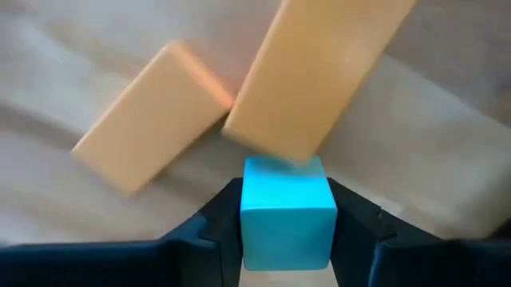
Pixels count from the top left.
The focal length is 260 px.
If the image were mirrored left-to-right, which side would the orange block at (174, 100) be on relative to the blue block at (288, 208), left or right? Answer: right
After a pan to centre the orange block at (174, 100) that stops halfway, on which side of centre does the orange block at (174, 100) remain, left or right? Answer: left
